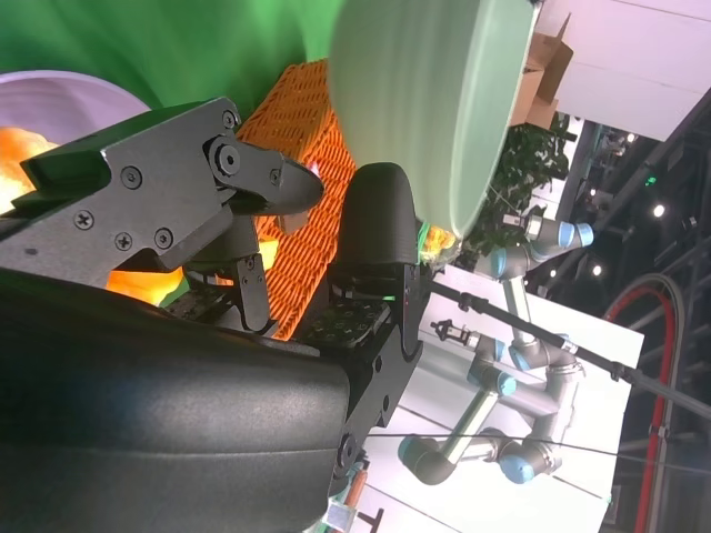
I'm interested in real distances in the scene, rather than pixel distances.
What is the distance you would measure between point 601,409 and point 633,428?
261.0cm

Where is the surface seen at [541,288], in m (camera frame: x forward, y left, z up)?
(4.713, -1.967, -0.246)

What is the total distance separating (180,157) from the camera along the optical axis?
0.354ft

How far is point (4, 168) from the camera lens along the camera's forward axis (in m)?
0.155

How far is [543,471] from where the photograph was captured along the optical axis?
60.27 inches

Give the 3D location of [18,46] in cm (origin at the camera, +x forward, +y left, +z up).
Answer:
(20.1, 16.1, 10.3)

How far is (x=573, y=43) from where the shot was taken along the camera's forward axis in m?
1.978

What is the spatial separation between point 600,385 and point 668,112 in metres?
1.434

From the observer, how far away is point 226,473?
0.072 metres

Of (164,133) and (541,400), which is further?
(541,400)

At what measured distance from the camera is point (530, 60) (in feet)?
6.370

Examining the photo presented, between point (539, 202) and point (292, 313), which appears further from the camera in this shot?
point (539, 202)

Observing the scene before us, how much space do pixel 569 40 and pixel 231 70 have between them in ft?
6.977

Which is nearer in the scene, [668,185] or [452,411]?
[452,411]

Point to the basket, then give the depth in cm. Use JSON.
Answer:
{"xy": [293, 144], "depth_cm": 34.5}

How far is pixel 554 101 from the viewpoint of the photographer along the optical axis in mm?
2134

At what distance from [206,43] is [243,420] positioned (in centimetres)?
31.7

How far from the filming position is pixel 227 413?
0.071 m
